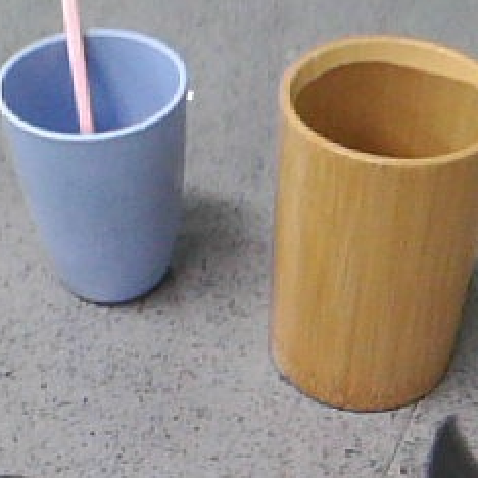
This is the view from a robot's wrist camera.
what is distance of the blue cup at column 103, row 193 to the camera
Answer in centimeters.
40.3 cm.
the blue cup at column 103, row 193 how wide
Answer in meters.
0.069 m.
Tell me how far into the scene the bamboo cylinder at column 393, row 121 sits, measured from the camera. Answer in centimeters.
40.2 cm.
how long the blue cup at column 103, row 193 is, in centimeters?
12.1 cm.
